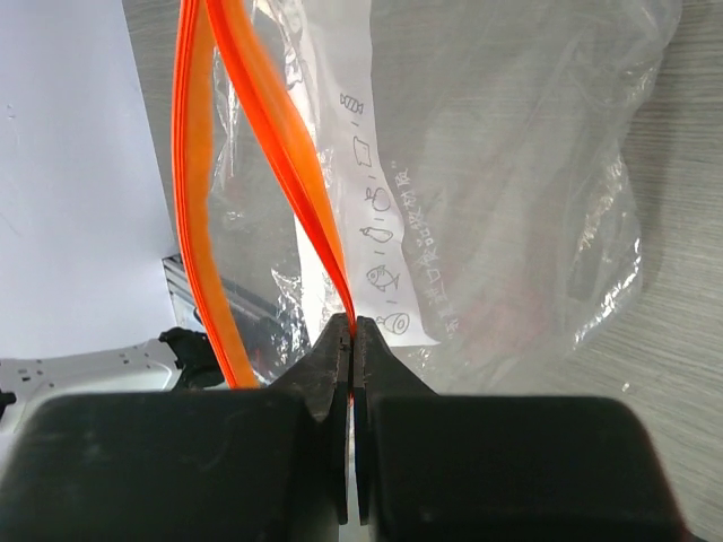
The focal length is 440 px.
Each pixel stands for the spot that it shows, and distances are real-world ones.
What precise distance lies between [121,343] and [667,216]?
0.924 meters

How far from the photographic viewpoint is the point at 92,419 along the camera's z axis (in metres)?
0.034

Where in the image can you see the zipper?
[190,169]

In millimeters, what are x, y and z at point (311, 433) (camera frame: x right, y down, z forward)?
(-5, 17, 45)

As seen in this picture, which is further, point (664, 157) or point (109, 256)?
point (109, 256)

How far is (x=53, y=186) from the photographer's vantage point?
2.336ft

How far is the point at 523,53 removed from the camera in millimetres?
284

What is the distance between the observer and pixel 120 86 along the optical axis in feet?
2.401

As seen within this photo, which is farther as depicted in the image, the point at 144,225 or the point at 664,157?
the point at 144,225

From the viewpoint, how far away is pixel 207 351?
0.623 metres

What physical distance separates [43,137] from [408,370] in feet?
2.655

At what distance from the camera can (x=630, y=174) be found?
0.264 metres

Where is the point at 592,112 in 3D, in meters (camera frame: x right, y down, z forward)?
(0.140, -0.097, 0.267)

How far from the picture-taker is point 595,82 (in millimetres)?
261

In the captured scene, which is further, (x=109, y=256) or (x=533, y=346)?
(x=109, y=256)

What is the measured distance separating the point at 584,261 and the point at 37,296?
0.835 metres

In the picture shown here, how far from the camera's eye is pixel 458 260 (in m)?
0.375

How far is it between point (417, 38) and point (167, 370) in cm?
48.4
